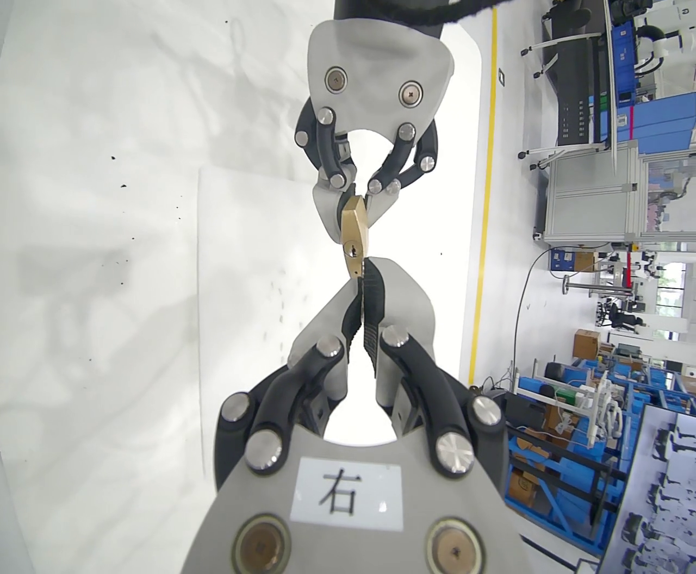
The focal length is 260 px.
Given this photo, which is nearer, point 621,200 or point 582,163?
point 621,200

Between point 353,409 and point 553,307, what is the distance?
4.192m

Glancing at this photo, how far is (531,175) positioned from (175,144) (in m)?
3.305

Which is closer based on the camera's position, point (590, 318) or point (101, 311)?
point (101, 311)

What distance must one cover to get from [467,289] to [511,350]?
1182 millimetres

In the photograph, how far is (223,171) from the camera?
234 millimetres

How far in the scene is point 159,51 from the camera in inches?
7.70

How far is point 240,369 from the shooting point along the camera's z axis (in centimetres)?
25.2

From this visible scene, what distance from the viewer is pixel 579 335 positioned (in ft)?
15.534

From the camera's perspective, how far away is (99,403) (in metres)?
0.189

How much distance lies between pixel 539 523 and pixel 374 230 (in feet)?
11.148

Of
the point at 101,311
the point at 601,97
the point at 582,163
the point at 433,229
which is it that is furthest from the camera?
the point at 582,163

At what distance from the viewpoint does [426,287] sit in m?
0.427

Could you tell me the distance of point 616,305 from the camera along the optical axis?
5469 mm

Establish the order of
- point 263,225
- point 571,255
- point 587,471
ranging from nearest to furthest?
point 263,225 < point 587,471 < point 571,255

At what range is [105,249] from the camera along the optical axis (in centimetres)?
18.7

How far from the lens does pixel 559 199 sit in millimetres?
2676

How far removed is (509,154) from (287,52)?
2.657 meters

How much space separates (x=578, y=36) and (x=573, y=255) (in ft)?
7.562

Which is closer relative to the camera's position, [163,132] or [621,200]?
[163,132]

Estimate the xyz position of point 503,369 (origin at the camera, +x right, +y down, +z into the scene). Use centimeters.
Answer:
(150.1, 96.6, 252.9)

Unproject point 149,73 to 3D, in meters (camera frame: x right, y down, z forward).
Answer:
(-0.170, -0.165, 0.194)

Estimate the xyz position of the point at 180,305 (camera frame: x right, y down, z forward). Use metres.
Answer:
(-0.153, 0.029, 0.220)
